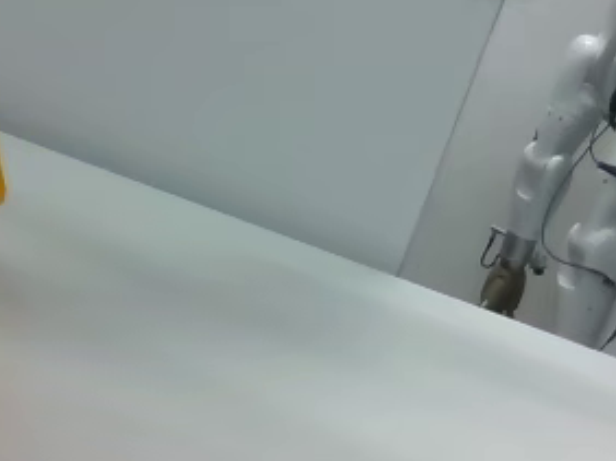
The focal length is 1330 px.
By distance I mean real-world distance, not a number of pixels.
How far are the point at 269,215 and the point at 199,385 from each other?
0.973ft

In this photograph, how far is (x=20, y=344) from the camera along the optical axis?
532 millimetres

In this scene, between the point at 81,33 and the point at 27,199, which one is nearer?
the point at 27,199

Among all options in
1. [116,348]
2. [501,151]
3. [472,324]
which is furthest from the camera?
[501,151]

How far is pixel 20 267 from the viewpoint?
617 mm

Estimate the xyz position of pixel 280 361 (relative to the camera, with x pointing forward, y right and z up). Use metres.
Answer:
(0.616, -0.013, -0.060)

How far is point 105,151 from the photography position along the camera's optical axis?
2.787ft

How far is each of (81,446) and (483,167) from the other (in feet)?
7.261

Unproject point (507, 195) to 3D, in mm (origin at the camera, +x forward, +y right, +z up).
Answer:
(2631, 382, 69)

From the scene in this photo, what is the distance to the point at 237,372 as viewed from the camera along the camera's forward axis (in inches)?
23.07

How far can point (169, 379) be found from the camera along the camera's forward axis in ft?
1.810

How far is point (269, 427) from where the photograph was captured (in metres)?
0.542

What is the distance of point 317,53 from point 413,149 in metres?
0.083

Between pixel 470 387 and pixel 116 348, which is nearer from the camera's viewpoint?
pixel 116 348

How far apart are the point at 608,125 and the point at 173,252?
4.852 ft

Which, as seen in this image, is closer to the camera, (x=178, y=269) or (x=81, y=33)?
(x=178, y=269)

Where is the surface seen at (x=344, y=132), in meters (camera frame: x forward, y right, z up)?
(0.826, 0.022, 0.061)

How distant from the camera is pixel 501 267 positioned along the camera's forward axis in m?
2.554

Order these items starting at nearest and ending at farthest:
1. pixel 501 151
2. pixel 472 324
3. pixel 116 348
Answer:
pixel 116 348, pixel 472 324, pixel 501 151

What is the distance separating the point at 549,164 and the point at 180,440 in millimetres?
1966

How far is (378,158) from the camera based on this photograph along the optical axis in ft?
2.714

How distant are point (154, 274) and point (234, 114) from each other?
18.9 centimetres

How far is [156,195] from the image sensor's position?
2.668ft
